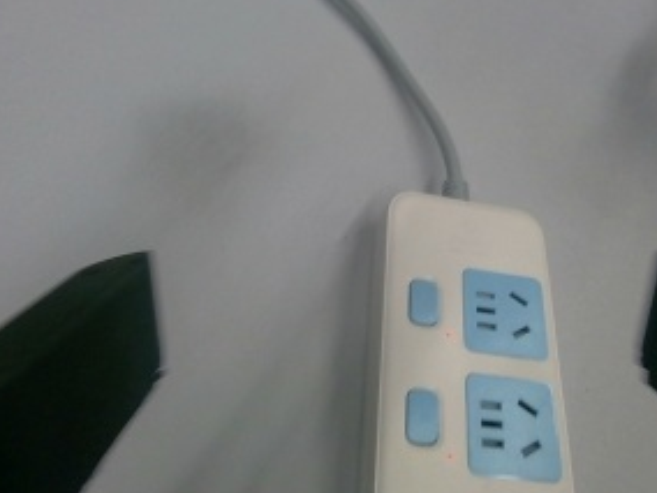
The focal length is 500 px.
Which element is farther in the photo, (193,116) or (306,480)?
(193,116)

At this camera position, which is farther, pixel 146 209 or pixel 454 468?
pixel 146 209

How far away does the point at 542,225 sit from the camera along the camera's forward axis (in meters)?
0.251

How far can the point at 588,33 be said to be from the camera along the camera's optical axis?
33.1 centimetres

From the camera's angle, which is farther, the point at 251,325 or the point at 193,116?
the point at 193,116

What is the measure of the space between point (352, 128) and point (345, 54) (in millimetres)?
55

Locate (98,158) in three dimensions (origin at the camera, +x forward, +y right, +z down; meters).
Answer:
(0.231, -0.104, -0.040)

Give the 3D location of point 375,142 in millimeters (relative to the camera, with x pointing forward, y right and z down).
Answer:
(259, 25, -54)

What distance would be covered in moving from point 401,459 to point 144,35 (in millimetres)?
243

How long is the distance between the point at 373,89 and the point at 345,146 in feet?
0.150

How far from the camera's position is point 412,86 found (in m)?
0.278

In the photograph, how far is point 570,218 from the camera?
0.256 meters

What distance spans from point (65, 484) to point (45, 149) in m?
0.200

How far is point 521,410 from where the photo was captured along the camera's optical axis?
17.6cm

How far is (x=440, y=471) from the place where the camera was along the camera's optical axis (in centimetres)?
16.4

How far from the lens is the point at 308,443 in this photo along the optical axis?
189 millimetres

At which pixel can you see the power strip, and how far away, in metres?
(466, 350), 0.184 metres

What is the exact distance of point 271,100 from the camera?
10.30 inches
